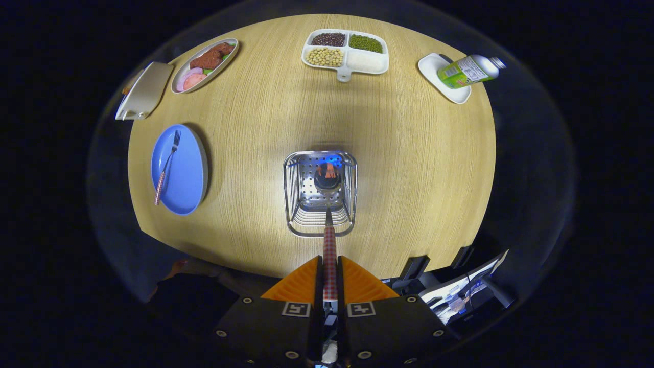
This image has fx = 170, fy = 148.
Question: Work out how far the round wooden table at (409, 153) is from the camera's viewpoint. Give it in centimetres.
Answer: 25.1cm

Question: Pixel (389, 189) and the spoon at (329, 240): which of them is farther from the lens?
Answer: pixel (389, 189)

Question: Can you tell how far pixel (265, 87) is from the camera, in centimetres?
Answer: 21.7cm

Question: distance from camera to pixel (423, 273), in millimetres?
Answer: 659mm

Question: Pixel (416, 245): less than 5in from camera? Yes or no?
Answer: no

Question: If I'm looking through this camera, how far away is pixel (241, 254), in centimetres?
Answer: 30.1cm

